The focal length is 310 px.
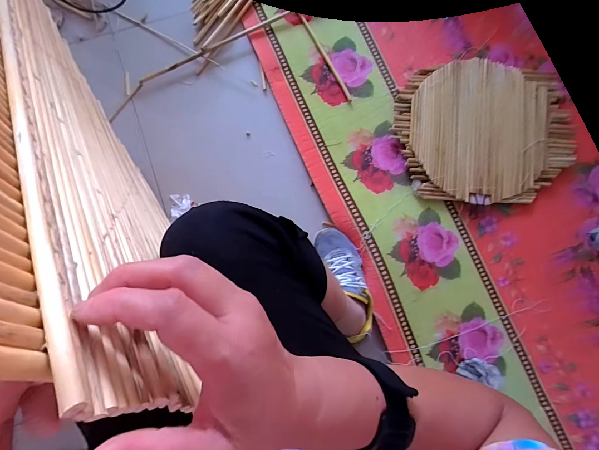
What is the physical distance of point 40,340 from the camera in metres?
0.122

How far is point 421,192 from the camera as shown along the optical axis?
690 millimetres

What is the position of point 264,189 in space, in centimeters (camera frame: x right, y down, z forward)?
(-8.2, -8.4, 72.4)

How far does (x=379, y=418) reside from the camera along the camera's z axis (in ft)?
0.708

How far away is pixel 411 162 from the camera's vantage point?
68.8 centimetres

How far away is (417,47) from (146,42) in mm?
651

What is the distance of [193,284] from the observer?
155mm

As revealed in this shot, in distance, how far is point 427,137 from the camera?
68.9cm

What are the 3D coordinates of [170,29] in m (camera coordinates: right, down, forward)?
(-0.307, -0.464, 0.737)

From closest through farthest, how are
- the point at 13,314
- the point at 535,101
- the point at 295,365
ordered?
the point at 13,314 < the point at 295,365 < the point at 535,101

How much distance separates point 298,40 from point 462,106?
1.350 feet

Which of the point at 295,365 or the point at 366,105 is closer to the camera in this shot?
the point at 295,365

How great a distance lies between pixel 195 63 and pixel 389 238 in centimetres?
59.9

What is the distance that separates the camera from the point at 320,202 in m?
0.693

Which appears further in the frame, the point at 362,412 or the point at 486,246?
the point at 486,246

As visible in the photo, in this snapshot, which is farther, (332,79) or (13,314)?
(332,79)

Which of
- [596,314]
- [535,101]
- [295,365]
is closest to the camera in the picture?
[295,365]

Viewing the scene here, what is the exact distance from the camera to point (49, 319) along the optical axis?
12.6 centimetres

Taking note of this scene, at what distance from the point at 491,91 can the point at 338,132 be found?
0.366m

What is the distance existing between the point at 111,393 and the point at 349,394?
5.59 inches

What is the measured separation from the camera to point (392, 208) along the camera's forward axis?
68.8 cm

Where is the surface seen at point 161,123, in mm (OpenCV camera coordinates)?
(-319, -234, 720)

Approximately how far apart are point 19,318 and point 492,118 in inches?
33.36
